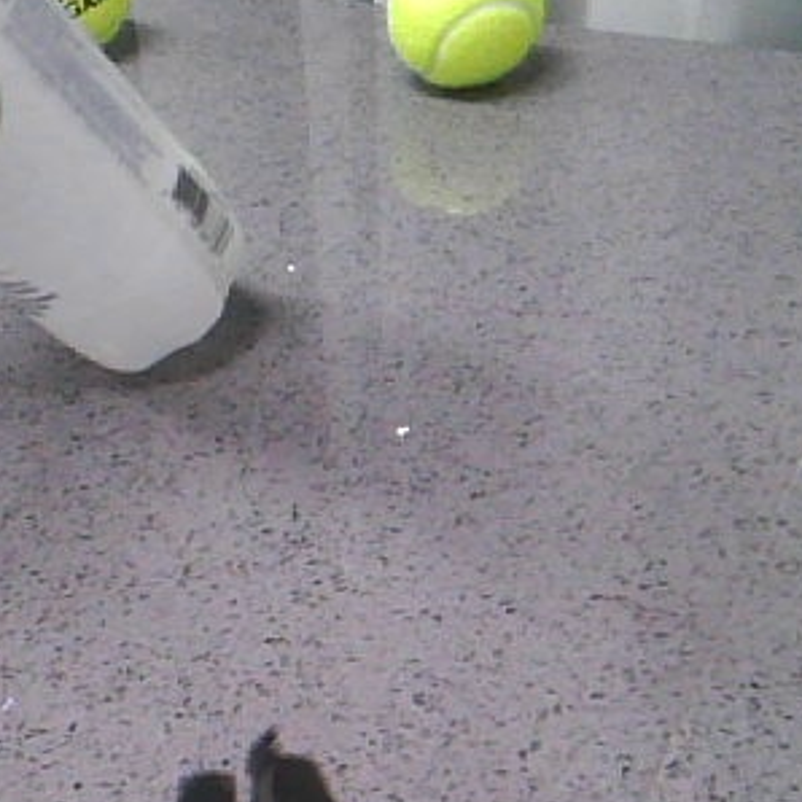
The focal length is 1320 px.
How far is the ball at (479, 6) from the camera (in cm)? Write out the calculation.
Real span ~ 6.6 cm
Opposite edges: (388, 6), (544, 6)
Apparent span = 544 - 388 = 156 px
Distance = focal length * real span / apparent span = 1320 * 6.6 / 156 = 55.8 cm
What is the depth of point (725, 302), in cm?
44.7
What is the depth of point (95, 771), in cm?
31.0
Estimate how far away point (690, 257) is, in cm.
47.2
